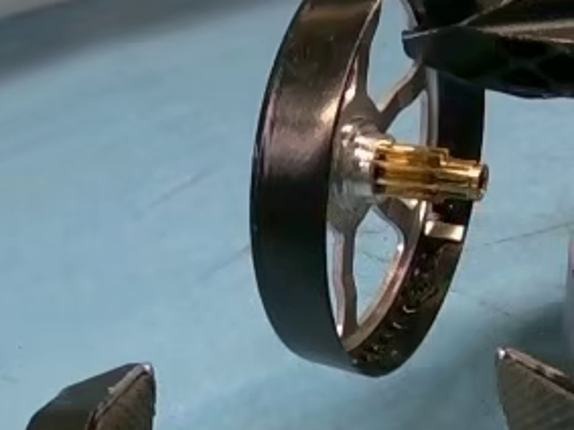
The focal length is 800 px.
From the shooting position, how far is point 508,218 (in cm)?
27.2

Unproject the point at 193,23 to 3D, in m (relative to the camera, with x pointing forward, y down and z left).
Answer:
(0.470, -0.111, 0.054)

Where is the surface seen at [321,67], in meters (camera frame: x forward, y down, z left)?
(0.140, -0.025, -0.006)

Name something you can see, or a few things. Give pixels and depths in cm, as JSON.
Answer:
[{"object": "rotor", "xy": [370, 161], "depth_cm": 15.1}]

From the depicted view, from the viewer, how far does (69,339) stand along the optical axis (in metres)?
0.25

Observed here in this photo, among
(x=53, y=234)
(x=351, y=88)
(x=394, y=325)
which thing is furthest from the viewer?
(x=53, y=234)

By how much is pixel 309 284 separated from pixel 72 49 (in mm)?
361

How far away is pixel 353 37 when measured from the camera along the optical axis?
0.469 feet

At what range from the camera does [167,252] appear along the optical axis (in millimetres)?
284

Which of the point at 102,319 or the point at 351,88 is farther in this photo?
the point at 102,319

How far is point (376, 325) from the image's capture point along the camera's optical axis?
0.665 feet

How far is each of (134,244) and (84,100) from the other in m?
0.14

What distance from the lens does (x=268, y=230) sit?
13.8 centimetres

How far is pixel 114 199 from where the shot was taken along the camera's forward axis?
0.32 meters

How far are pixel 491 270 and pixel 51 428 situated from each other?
0.19 metres

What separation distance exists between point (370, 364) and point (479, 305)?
0.202ft

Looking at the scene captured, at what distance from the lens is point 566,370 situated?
0.09m
